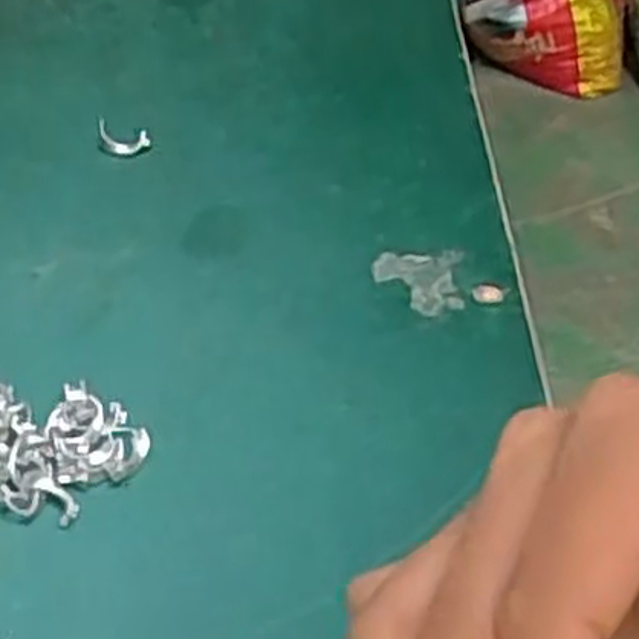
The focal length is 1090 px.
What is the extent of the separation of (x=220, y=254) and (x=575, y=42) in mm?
1557

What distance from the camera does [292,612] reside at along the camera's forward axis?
0.30m

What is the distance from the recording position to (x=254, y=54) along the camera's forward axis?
0.47m

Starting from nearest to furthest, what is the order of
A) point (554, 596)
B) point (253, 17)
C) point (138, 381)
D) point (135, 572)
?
1. point (554, 596)
2. point (135, 572)
3. point (138, 381)
4. point (253, 17)

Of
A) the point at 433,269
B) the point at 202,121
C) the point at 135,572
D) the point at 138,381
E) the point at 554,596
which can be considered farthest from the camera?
the point at 202,121

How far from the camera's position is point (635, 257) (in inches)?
61.29

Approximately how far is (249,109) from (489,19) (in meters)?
1.40

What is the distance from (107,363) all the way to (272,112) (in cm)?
15.3

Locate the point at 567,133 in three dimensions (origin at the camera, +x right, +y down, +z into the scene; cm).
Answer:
(38.9, -29.4, 172.7)

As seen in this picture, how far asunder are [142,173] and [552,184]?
4.320 feet

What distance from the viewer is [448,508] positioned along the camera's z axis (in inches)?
13.02

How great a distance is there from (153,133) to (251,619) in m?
0.21

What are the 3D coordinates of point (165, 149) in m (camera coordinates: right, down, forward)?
(-0.061, -0.068, 0.423)

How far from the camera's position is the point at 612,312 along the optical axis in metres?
1.47

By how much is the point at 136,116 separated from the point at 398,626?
287 mm

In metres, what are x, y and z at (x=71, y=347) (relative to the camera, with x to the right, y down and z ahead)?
(-0.081, 0.009, 0.351)

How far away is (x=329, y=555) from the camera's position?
0.32m

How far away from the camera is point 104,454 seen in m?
0.32

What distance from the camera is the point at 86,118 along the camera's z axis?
0.43m

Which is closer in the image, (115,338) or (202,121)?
(115,338)

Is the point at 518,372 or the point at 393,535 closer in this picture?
the point at 393,535

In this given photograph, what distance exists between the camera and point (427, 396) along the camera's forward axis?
357mm
